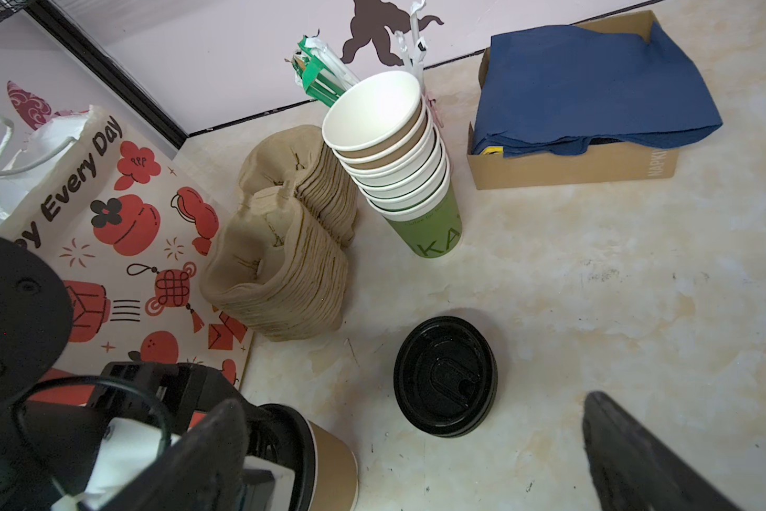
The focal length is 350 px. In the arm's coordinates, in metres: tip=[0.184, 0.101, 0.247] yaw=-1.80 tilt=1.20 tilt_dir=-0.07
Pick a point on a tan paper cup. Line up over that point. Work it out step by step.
Tan paper cup: at (329, 470)
Spot straight below the gripper: (536, 497)
Offset right in the image ≈ -0.137 m
Offset up in the image ≈ 0.013 m
Image right, in the arm's axes = (cos(yaw), sin(yaw)) = (cos(-1.80), sin(-1.80)) = (-0.227, -0.974)
Image up, in the arm's axes = (-sin(yaw), cos(yaw)) = (0.974, -0.227)
Move = offset right · image right + offset up · image up = -0.137 · (-0.227, -0.974) + 0.013 · (0.974, -0.227) = (0.044, 0.130) m
Goal = tip + move = (0.184, 0.101) + (0.044, 0.130) = (0.228, 0.231) m
Length of the move = √(0.044² + 0.130²) = 0.137 m
Lined up already (within 0.02 m)? 0.137 ≥ 0.02, so no
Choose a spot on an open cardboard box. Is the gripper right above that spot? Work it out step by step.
Open cardboard box: at (571, 175)
Spot straight below the gripper: (536, 497)
Offset right in the image ≈ 0.097 m
Offset up in the image ≈ 0.263 m
Image right, in the arm's axes = (cos(yaw), sin(yaw)) = (cos(-1.80), sin(-1.80)) = (-0.227, -0.974)
Image up, in the arm's axes = (-sin(yaw), cos(yaw)) = (0.974, -0.227)
Move = offset right · image right + offset up · image up = 0.097 · (-0.227, -0.974) + 0.263 · (0.974, -0.227) = (0.234, -0.154) m
Goal = tip + move = (0.184, 0.101) + (0.234, -0.154) = (0.418, -0.053) m
Length of the move = √(0.234² + (-0.154)²) = 0.280 m
Lined up (within 0.02 m)? 0.280 ≥ 0.02, so no
